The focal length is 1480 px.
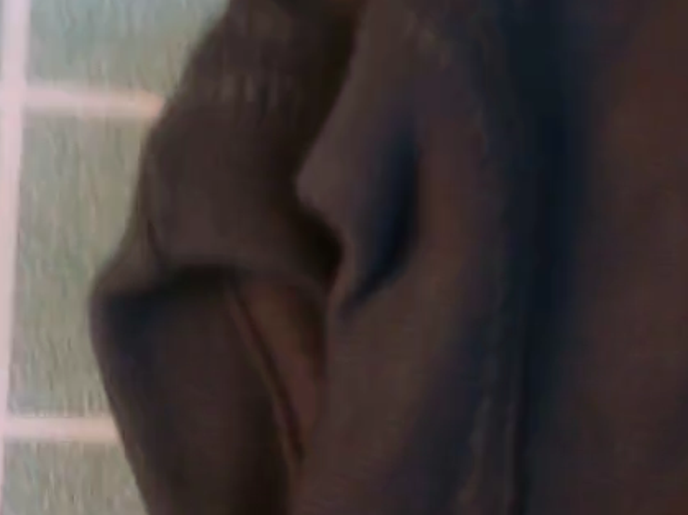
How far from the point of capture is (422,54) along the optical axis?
0.503 feet

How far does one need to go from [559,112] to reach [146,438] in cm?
5.7

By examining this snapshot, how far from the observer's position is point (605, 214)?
15.4cm

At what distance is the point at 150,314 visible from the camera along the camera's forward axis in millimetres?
166

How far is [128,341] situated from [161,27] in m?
0.037

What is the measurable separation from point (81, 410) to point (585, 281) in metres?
0.060

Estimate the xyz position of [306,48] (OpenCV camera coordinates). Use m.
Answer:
(-0.004, -0.023, 0.164)

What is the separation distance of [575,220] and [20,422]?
2.64 inches

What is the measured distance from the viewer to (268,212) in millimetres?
162

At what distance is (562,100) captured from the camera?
0.155 metres

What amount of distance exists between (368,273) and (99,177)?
0.120 ft

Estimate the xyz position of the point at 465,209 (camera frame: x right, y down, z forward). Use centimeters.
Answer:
(1.2, -0.5, 15.2)

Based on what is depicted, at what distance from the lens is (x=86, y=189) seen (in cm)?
17.2

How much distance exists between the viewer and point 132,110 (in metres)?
0.173

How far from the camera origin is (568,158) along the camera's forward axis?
0.507 feet

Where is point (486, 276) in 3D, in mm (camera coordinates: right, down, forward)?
(15, 2, 151)

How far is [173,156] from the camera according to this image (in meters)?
0.164
